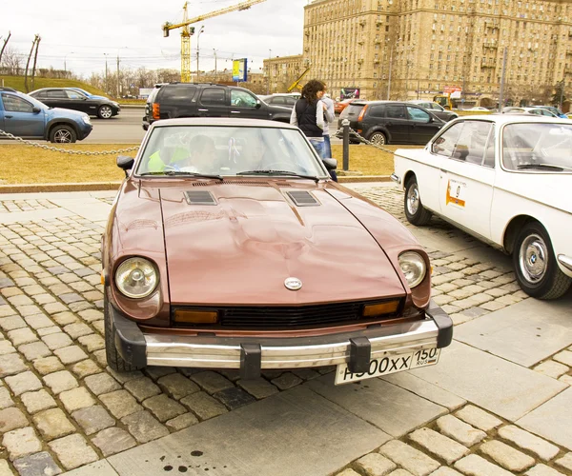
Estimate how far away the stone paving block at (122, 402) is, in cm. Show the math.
Edges: (98, 396), (141, 408)
Real span: about 25.5 cm
Span in the image = sqrt((141 - 98)^2 + (408 - 396)^2) = 45 px
Focal length: about 560 px
Distance = focal length * real span / span in the image = 560 * 25.5 / 45 = 317.3 cm
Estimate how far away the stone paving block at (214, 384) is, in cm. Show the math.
Edges: (190, 377), (233, 386)
Real span: about 28.1 cm
Span in the image = sqrt((233 - 190)^2 + (386 - 377)^2) = 44 px
Distance = focal length * real span / span in the image = 560 * 28.1 / 44 = 357.6 cm
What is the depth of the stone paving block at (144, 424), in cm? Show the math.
Edges: (121, 419), (168, 433)
Real span: about 26.5 cm
Span in the image = sqrt((168 - 121)^2 + (433 - 419)^2) = 49 px
Distance = focal length * real span / span in the image = 560 * 26.5 / 49 = 302.9 cm
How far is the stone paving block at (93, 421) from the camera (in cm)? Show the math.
Edges: (71, 413), (114, 422)
Real span: about 24.2 cm
Span in the image = sqrt((114 - 71)^2 + (422 - 413)^2) = 44 px
Distance = focal length * real span / span in the image = 560 * 24.2 / 44 = 308.0 cm
